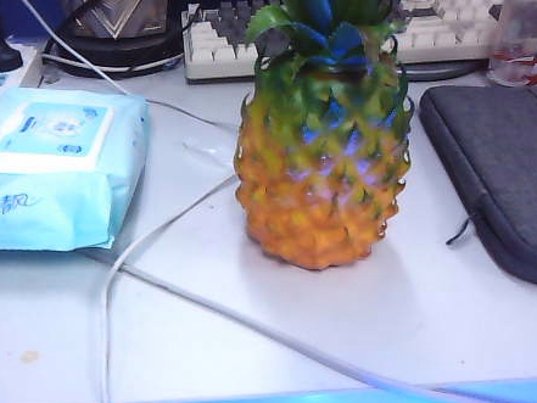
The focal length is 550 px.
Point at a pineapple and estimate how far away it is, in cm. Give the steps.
Location: (323, 143)
Opposite edges: (253, 95), (410, 117)
Apparent span = sqrt((410 - 253)^2 + (117 - 95)^2) = 159 px
Physical span: about 8.4 cm
Distance = focal length * physical span / apparent span = 550 * 8.4 / 159 = 29.1 cm
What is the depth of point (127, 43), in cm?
62.2
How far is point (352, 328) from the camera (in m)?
0.30
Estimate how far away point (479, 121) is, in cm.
46.0
